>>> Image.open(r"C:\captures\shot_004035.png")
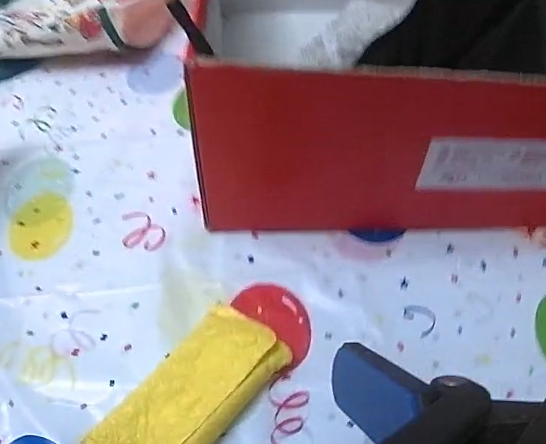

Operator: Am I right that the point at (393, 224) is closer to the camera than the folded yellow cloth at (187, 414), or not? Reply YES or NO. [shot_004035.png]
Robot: NO
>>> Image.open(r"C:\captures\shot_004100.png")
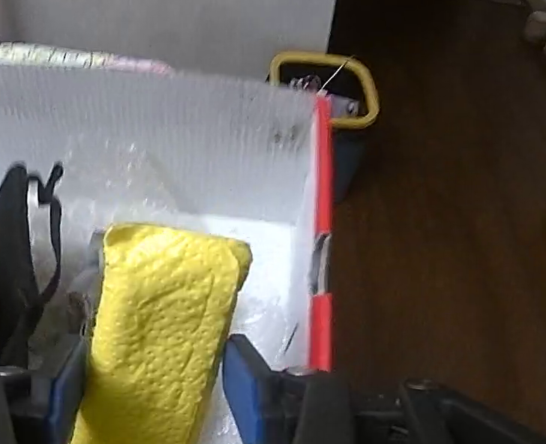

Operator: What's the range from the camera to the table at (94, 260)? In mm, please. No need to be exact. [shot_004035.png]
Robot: 274
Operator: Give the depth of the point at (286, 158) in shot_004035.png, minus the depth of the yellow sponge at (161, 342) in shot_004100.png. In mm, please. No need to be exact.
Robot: 110
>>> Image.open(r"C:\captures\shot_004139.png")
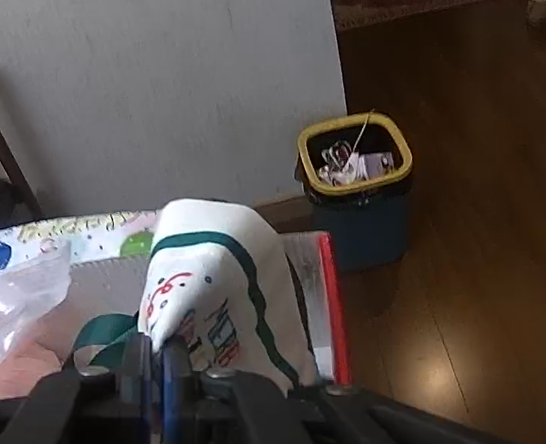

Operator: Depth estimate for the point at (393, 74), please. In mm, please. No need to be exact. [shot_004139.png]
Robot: 1879
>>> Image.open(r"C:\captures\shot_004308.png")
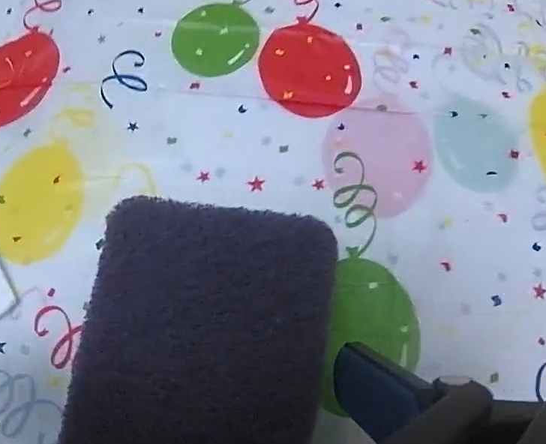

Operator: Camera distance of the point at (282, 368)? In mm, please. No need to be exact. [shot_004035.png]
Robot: 242
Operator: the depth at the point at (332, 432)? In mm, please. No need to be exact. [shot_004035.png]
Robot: 225
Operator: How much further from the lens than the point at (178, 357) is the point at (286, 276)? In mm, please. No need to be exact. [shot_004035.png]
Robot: 42
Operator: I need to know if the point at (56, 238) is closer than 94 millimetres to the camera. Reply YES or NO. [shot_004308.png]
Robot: NO
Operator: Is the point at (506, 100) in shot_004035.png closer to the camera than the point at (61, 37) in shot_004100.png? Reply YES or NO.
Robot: YES
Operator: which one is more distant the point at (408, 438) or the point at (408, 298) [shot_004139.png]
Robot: point at (408, 298)
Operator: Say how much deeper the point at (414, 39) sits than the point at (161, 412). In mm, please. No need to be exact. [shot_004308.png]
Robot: 81
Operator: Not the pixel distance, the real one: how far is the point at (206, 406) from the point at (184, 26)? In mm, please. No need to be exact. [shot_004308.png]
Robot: 154
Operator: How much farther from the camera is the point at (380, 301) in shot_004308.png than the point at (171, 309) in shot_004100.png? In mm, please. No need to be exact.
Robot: 52
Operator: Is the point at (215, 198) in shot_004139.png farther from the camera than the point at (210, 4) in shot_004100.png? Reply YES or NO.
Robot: YES
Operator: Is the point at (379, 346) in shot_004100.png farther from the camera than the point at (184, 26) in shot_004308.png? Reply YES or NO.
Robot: YES
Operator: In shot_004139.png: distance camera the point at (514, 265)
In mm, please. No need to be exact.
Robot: 1248
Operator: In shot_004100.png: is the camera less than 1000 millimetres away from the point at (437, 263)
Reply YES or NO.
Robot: NO
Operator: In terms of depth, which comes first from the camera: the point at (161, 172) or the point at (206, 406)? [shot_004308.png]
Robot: point at (206, 406)
